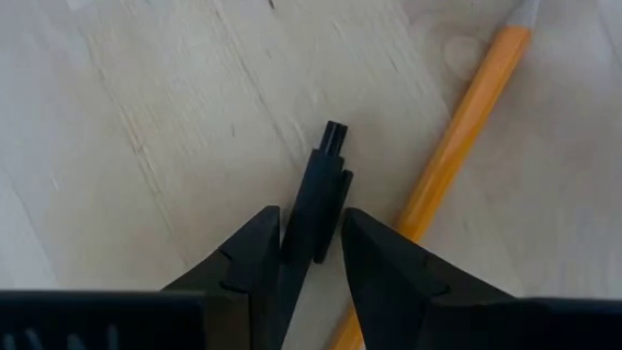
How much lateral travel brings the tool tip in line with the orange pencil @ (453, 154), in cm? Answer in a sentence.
The lateral offset of the orange pencil @ (453, 154) from the gripper fingertips is 3.8 cm to the right.
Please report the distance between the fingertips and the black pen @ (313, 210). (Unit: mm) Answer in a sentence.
From the end effector fingertips to the black pen @ (313, 210) it is 9 mm.
